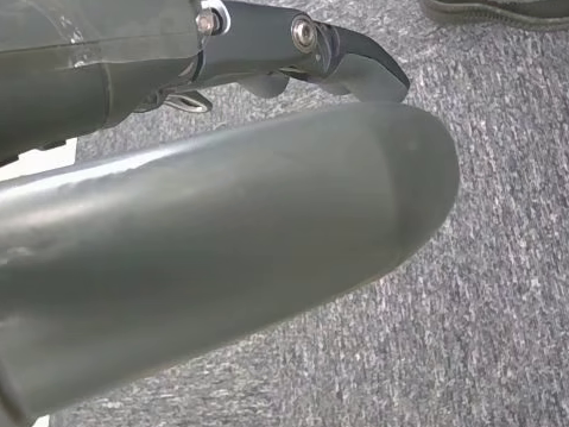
What's the depth of the point at <317, 400> in this frame? [centimeters]
approx. 67 centimeters

What's the distance to the point at <473, 250> from the camera position? [centimeters]
approx. 60 centimeters

Range to the point at <399, 340>? [centimeters]
approx. 62 centimeters

What depth would a depth sensor at the camera report for the point at <498, 158>? [centimeters]
approx. 60 centimeters

From where this photo was taken, how far away is the point at <501, 231>? [centimeters]
approx. 58 centimeters

